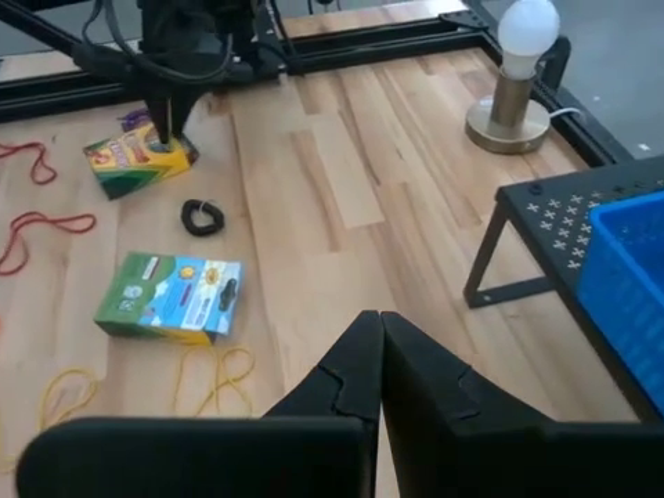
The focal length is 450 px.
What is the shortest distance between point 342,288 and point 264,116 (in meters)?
0.288

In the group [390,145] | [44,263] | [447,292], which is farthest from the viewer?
[390,145]

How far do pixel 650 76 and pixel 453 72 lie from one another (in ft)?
6.874

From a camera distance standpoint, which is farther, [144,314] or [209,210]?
[209,210]

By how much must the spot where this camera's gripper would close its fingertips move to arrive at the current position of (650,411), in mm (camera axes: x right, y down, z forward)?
(132, 55, 90)

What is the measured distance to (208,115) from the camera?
59.6cm

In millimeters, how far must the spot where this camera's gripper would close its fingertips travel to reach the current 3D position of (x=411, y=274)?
318

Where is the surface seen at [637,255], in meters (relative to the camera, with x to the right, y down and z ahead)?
(0.159, 0.003, 0.227)

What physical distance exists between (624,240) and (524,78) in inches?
12.88

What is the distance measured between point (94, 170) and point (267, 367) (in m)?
0.302

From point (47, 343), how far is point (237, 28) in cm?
43.6

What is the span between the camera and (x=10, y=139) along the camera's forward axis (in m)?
0.580

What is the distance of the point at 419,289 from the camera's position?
410mm

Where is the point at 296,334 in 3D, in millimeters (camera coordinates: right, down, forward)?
(-30, 73, 387)

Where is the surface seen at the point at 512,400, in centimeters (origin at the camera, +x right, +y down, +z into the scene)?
(2.6, 2.2, 6.3)

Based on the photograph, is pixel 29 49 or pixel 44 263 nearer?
pixel 44 263

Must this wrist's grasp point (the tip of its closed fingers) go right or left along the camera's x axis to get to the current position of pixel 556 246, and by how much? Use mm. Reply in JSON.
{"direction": "right", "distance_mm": 120}

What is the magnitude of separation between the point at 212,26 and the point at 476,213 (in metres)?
0.341

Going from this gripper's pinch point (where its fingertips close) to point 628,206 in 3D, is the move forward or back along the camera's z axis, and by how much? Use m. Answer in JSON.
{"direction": "forward", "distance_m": 0.092}

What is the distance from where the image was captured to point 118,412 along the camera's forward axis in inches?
13.82

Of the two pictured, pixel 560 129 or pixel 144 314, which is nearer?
pixel 144 314

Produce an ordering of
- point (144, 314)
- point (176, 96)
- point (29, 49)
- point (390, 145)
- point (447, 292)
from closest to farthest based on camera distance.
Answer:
point (144, 314), point (447, 292), point (176, 96), point (390, 145), point (29, 49)

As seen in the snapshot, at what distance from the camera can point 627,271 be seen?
0.608 ft

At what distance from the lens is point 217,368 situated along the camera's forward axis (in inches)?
14.57

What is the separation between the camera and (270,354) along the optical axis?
0.376 metres

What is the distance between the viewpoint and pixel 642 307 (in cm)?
18.4

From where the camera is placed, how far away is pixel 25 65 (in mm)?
687
